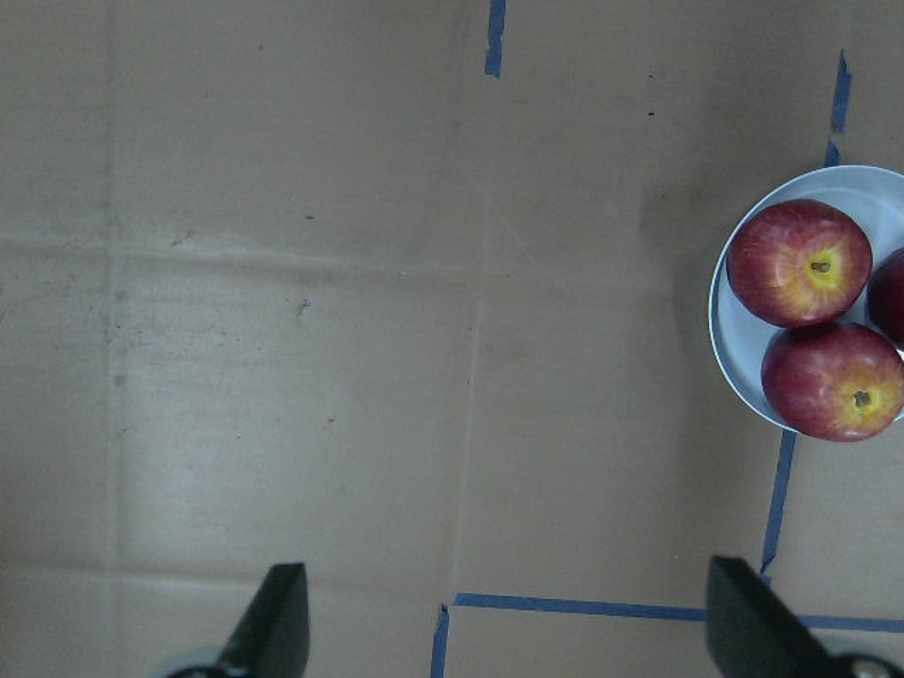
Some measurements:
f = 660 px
Query: Which lateral direction in the image, right or left, should the plate at (x=865, y=191) be shifted to align with the gripper?
Result: Left.
Query: In the displayed image, does the plate at (x=865, y=191) lie down or up relative to the pinkish-red apple at (x=883, y=297)?
Result: Up.
Query: Does a leftward translation of the gripper move it toward the pinkish-red apple at (x=883, y=297)? (yes/no)
Result: No.
Query: Does a 0.16 metres forward stroke of the gripper carry the fingertips past the plate at (x=865, y=191)? (yes/no)
Result: No.
Query: Is 0.14 metres of forward travel enough to carry the fingertips beyond the point where they line up with the pinkish-red apple at (x=883, y=297)? (yes/no)
Result: No.
